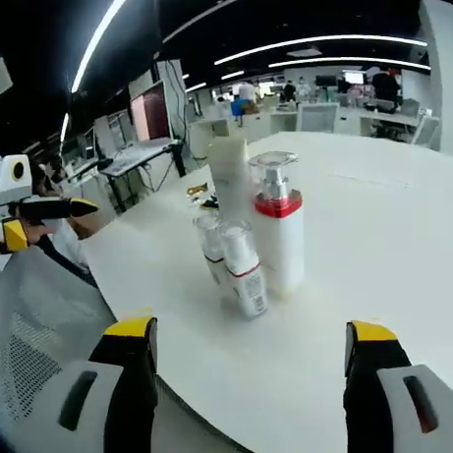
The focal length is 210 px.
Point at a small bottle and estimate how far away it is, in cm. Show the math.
Pixel: (243, 263)
Edge pixels: (228, 272), (259, 264)
Size in the image = √((259 − 228)² + (272 − 264)²) = 32 px
Real size ≈ 2.9 cm
Depth = focal length × real size / size in the image = 210 × 2.9 / 32 = 19.0 cm
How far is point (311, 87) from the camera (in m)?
4.936
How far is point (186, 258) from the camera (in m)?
0.344
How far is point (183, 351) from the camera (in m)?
0.204
